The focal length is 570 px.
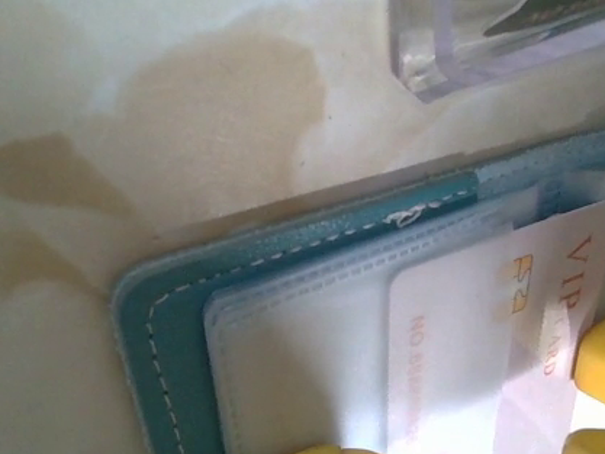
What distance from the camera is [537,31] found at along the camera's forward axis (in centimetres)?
9.0

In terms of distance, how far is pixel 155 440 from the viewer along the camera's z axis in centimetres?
7.3

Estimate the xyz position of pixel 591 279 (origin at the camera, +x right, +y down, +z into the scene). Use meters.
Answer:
(0.057, 0.010, 0.109)

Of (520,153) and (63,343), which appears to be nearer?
(63,343)

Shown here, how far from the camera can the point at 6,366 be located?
0.065 m

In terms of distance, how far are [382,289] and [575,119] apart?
0.053 meters

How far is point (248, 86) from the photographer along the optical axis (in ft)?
0.227

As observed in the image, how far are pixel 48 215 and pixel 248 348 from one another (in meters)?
0.029

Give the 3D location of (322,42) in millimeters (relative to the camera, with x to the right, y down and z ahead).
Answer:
(3, -23, 72)

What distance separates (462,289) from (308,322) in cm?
2.9

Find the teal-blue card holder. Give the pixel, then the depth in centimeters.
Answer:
(164, 351), 6.9 centimeters

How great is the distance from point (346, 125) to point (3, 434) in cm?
5.7

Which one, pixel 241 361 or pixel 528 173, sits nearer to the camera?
pixel 241 361

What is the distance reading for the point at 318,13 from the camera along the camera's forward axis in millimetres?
70

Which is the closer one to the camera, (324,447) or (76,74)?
(76,74)

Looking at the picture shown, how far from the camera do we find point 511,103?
0.306 ft

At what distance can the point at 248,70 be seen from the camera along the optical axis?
0.225 feet

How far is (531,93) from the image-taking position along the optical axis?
0.095 meters
